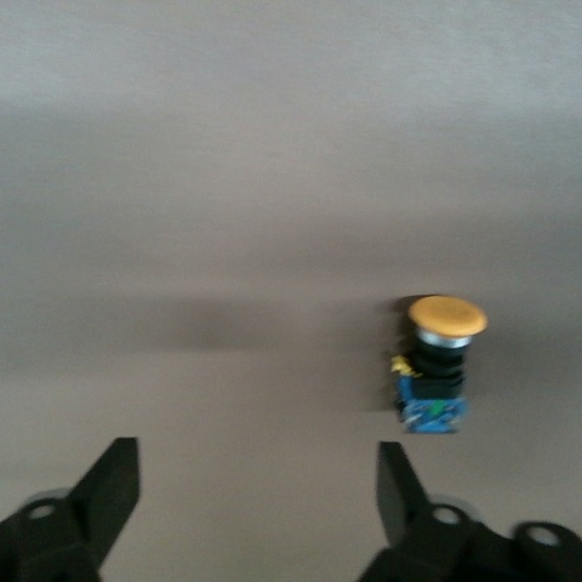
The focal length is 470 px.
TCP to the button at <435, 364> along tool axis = 93 millimetres
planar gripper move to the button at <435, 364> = right: 91 millimetres / up: 17 millimetres
